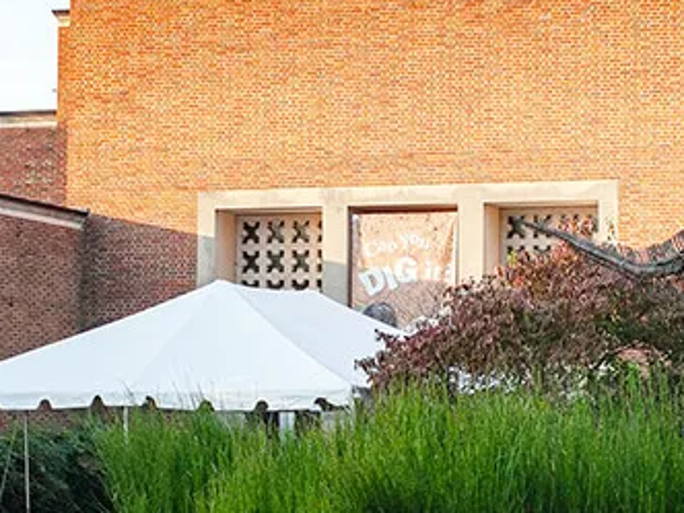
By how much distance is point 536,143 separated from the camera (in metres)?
31.0

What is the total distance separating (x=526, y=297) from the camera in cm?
1886

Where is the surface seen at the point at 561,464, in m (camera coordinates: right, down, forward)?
(1.14, 1.09, 10.58)

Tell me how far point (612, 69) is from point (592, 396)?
18648mm

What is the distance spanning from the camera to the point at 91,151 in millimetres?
33053

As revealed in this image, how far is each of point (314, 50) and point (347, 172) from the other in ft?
6.63

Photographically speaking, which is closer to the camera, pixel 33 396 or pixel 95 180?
pixel 33 396

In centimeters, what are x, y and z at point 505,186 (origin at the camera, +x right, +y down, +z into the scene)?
(250, -107, 3104)

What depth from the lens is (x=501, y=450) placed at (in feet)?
34.4

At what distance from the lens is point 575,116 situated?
30.8 metres

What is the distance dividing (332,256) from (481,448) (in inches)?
839

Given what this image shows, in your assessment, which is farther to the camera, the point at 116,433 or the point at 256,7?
the point at 256,7

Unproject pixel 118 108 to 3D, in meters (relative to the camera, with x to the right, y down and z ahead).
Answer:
(-3.64, -2.42, 33.02)

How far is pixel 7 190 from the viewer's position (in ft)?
120

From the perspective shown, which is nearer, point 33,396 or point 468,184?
point 33,396

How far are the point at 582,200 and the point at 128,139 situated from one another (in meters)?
7.45

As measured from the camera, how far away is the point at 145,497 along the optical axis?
11614mm

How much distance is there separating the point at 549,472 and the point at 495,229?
2121 cm

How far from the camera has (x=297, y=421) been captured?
40.7 ft

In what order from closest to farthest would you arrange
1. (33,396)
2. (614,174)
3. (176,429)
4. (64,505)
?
1. (176,429)
2. (33,396)
3. (64,505)
4. (614,174)

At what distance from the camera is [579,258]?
2001cm

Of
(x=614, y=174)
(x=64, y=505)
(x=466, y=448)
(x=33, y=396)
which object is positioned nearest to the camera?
(x=466, y=448)

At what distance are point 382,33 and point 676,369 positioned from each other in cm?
1459
